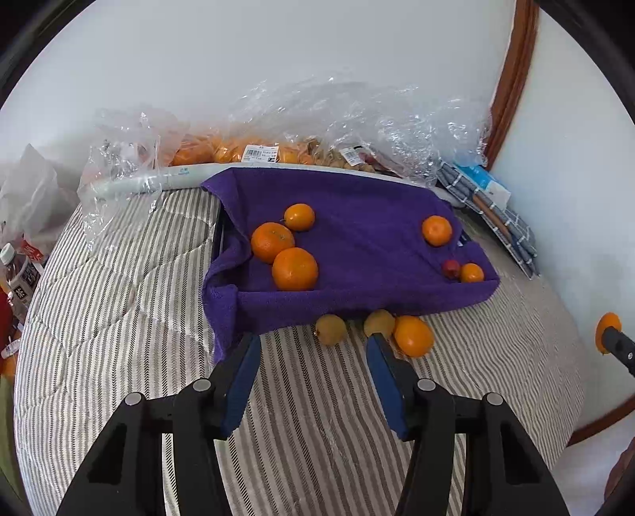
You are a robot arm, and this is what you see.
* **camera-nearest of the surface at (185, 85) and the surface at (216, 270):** The surface at (216, 270)
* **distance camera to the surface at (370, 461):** 13.4 cm
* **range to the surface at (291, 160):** 35.1 cm
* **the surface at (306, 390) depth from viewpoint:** 16.6 cm
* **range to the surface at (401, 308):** 21.0 cm
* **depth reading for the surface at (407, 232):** 30.5 cm
